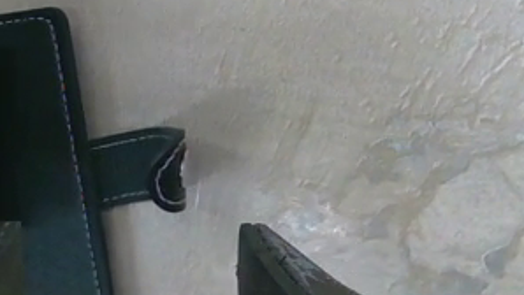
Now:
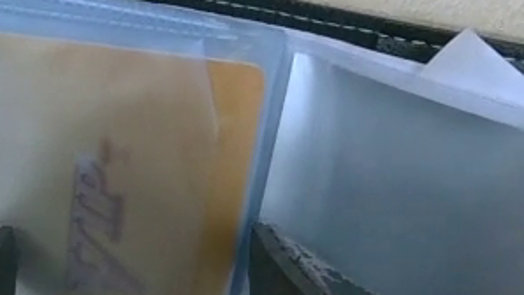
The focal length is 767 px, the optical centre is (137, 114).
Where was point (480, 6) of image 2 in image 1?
out of view
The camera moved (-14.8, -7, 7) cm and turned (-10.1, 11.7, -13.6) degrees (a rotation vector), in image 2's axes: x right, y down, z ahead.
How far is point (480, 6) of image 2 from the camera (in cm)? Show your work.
Same point in image 1: out of view, so can't triangulate
Estimated depth ≈ 13.9 cm
